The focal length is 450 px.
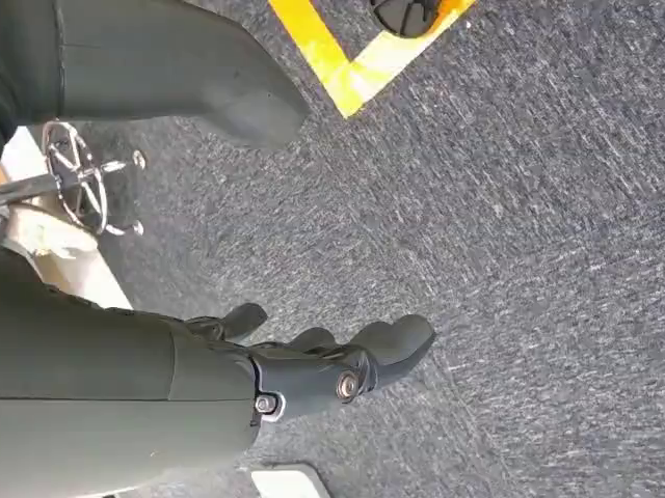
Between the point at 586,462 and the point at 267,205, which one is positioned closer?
the point at 586,462

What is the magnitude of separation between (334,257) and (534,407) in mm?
427

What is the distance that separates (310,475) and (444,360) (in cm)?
59.2

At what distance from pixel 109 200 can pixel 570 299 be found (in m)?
1.22

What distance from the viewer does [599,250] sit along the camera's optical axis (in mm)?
605

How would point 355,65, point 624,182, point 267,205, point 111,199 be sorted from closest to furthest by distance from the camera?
point 624,182, point 355,65, point 267,205, point 111,199

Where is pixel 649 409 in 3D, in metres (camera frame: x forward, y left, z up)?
(0.640, -0.440, -0.223)

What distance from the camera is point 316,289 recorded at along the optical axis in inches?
36.94

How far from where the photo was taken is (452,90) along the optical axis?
63.9 centimetres

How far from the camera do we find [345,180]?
0.80m

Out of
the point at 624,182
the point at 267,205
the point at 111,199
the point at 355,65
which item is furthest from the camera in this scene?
the point at 111,199

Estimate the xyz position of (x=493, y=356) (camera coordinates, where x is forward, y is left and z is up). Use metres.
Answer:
(0.751, -0.263, -0.177)

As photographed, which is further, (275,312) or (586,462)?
(275,312)

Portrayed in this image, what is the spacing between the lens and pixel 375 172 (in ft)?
2.49

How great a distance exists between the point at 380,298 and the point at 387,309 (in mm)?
25

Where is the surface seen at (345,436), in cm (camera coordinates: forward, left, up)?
(105.2, -2.9, -44.0)

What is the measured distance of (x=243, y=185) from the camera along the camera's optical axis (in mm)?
955

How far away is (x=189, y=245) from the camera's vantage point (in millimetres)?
1151

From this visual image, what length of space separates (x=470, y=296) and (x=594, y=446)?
0.966 feet

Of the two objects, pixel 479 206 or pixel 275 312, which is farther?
pixel 275 312

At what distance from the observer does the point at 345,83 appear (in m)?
0.73

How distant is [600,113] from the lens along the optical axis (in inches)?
21.69

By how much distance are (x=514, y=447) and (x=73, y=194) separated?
4.588ft
